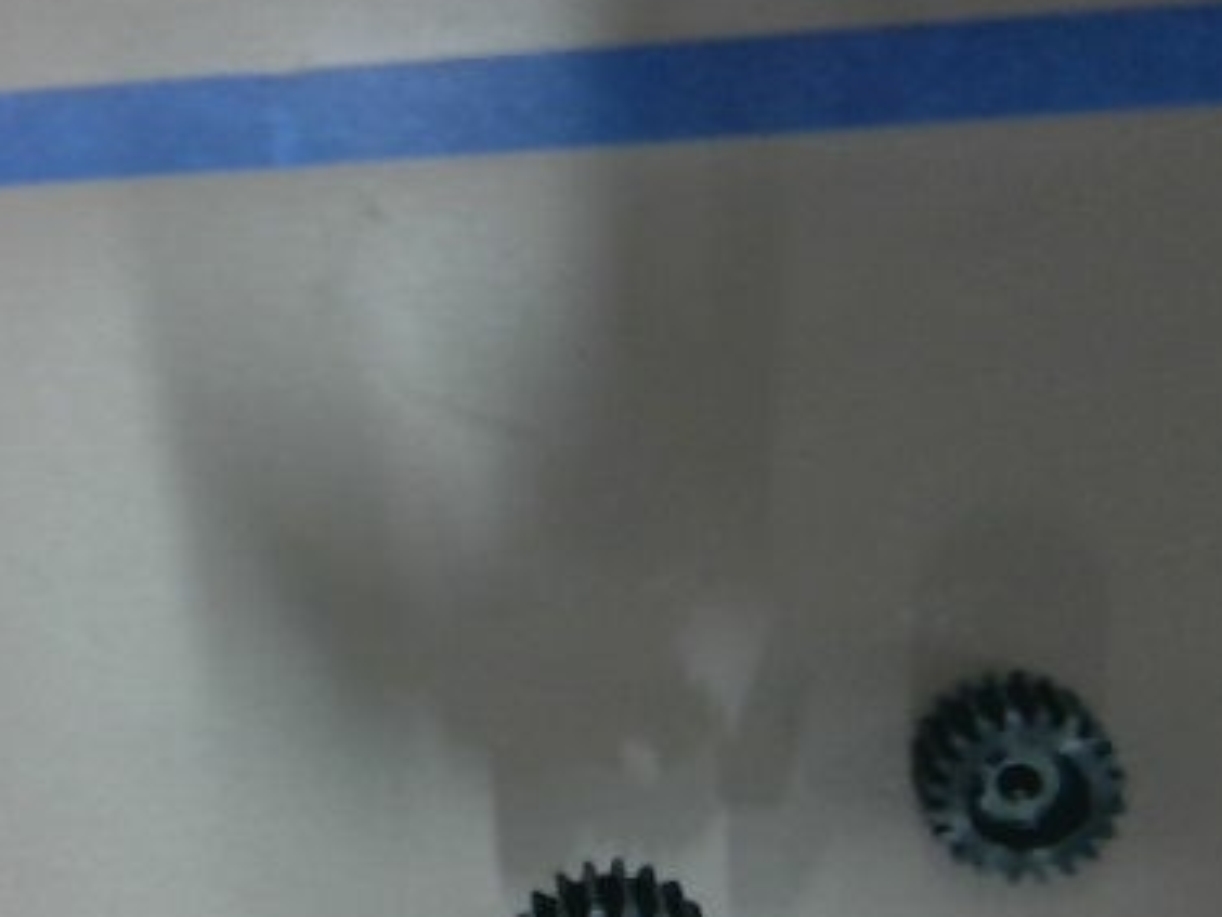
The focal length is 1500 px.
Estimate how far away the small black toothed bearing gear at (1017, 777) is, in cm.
17.6
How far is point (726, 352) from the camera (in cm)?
16.7
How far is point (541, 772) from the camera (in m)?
0.185
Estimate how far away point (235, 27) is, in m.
0.162
